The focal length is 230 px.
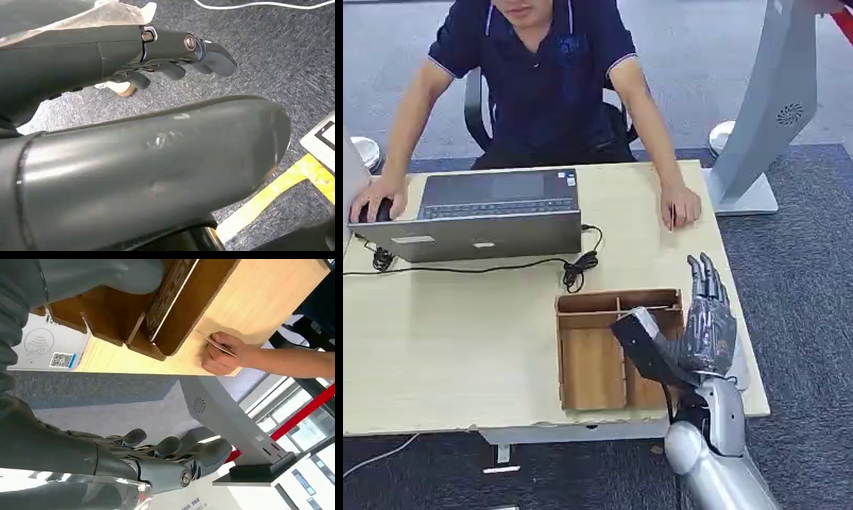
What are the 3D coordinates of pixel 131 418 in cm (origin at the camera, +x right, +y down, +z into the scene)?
(-33.7, 32.3, 213.2)

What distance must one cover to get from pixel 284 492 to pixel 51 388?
3401 mm

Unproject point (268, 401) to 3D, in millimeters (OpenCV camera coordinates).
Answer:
(1566, 271, 3487)

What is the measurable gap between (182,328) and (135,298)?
0.037 meters

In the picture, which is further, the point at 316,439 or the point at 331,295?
the point at 316,439

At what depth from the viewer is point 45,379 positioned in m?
1.260

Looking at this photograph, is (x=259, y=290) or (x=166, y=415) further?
(x=166, y=415)

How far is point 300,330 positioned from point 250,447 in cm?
59.6

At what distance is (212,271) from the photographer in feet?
0.454

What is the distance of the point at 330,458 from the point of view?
3.072m

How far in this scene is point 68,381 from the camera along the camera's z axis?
4.448 feet

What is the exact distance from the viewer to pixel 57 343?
0.237 metres

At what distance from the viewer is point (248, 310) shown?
41.8cm

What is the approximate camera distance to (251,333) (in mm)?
495

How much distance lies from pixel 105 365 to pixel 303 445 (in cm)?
359.5

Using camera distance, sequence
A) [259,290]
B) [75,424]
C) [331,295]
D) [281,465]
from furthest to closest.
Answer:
[75,424], [281,465], [331,295], [259,290]

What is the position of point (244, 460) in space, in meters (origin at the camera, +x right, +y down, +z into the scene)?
(0.377, 0.372, 1.098)

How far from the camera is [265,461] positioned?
1020mm

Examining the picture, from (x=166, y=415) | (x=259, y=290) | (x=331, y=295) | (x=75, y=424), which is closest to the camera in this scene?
(x=259, y=290)

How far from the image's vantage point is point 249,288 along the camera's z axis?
369mm

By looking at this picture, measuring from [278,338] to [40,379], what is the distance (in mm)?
1190

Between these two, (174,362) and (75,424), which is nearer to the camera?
(174,362)

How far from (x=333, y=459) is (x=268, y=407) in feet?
3.546
